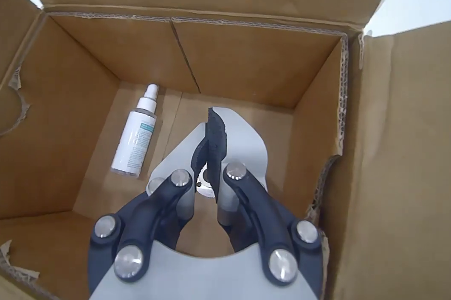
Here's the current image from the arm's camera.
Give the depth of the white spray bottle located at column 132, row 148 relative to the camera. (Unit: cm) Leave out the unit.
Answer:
27.6
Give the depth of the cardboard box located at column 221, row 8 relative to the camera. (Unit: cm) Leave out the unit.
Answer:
16.4
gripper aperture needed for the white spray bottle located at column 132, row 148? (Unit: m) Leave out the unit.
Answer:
0.037
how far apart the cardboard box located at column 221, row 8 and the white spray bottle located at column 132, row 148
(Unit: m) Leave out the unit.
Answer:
0.205
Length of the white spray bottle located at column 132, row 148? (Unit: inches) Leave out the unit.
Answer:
5.4
